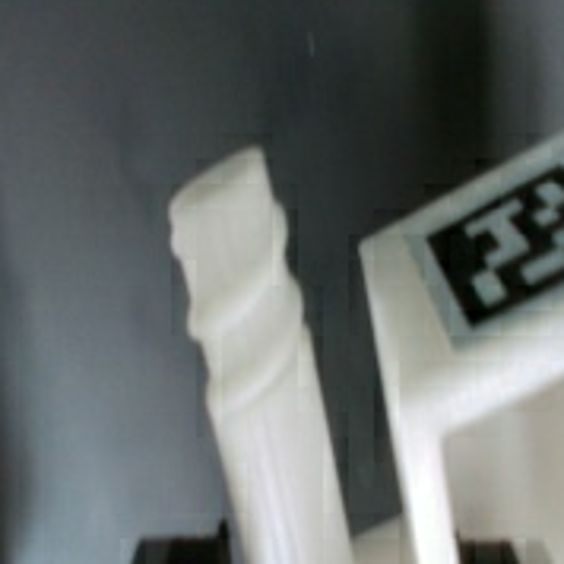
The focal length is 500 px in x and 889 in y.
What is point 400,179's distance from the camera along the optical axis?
113 mm

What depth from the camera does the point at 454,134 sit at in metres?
0.110

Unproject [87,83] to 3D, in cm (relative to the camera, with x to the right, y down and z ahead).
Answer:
(-4.1, -2.3, 10.8)

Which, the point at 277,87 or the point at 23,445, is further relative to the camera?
the point at 23,445

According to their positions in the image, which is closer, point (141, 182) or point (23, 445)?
point (141, 182)

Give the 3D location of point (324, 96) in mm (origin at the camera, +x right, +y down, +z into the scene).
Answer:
(9, -23, 108)

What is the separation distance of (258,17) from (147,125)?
28mm

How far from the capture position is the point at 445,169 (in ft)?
0.370

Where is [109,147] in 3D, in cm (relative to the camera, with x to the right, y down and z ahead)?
(-3.8, -1.7, 11.2)

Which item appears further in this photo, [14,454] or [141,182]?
[14,454]

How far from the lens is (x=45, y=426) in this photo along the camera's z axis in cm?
13.4

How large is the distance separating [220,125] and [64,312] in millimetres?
48

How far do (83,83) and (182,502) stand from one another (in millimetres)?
68

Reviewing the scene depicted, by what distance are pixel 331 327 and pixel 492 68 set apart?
0.163 feet

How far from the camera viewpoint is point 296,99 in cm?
10.8

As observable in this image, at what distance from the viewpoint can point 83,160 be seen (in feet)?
0.370

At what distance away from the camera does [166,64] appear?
107 mm

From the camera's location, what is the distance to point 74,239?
0.388 feet

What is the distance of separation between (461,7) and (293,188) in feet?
0.135

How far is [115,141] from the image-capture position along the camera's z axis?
112 millimetres
